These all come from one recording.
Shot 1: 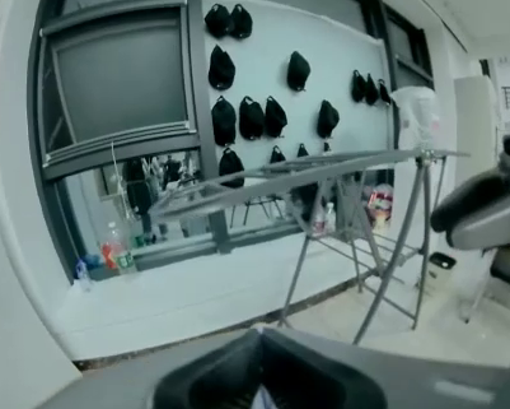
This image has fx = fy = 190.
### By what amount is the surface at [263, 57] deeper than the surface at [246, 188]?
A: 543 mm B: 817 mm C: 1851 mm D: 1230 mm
B

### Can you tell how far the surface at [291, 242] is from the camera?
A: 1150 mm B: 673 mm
A

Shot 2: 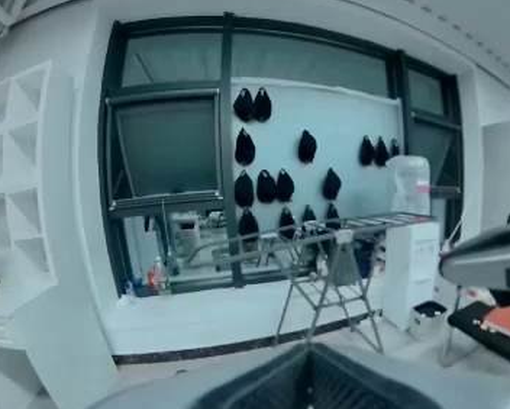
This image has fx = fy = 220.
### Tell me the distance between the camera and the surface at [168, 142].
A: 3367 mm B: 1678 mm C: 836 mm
B

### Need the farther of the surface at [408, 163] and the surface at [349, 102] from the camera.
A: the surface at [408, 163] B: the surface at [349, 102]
B

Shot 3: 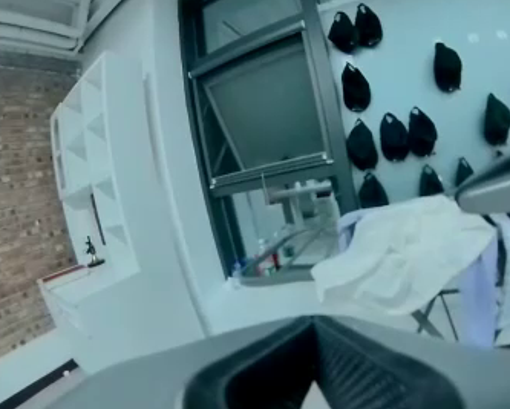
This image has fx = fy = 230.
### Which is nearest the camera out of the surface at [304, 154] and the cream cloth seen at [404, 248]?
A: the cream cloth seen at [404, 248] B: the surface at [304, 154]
A

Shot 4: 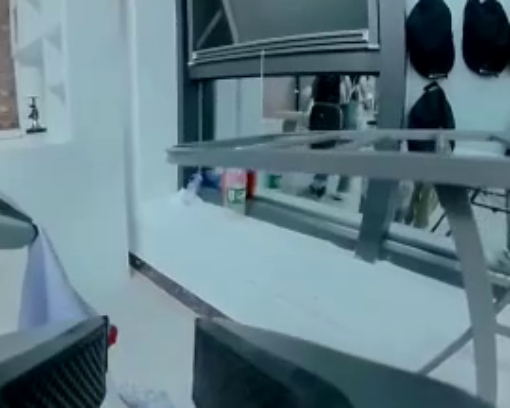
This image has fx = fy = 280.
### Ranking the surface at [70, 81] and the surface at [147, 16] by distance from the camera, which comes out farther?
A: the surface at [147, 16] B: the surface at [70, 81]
A

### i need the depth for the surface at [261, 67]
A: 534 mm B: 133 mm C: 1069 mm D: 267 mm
C

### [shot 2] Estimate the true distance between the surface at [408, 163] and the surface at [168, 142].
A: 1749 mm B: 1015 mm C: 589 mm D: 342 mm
A

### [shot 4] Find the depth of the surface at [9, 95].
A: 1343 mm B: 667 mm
A

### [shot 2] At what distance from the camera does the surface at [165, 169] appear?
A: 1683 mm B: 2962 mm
A

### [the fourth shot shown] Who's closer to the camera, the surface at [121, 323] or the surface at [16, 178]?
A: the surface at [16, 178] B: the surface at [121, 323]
A

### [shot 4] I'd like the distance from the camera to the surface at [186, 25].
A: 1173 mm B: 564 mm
A

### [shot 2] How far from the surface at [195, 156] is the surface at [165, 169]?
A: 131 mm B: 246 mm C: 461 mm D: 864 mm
B

